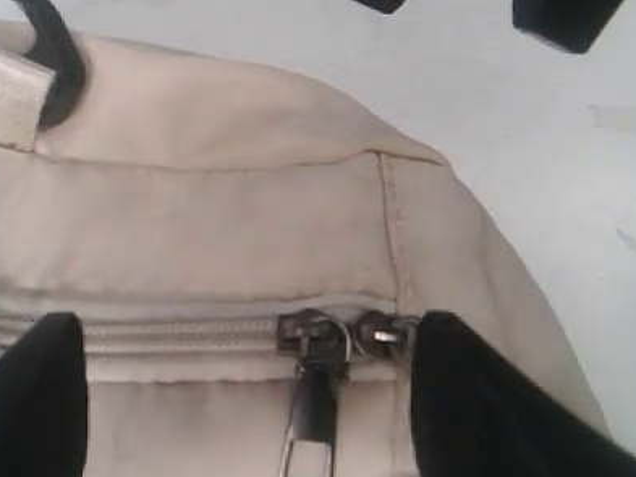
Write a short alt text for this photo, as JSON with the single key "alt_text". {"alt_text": "Close-up of a beige fabric item with a zipper, on a pale surface, with dark gripper parts at the edges"}
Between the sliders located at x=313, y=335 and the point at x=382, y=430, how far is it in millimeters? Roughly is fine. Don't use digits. Twenty-two millimetres.
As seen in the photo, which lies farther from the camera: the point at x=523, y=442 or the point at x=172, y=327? The point at x=172, y=327.
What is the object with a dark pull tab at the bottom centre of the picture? It is a zipper pull hanging from a metal slider.
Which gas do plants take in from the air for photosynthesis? Carbon dioxide
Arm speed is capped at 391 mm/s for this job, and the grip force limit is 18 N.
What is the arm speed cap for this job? The arm speed is capped at 391 mm/s.
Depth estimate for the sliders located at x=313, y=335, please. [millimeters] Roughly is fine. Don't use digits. One hundred fifty-six millimetres.
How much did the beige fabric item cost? Can't tell from the photo.
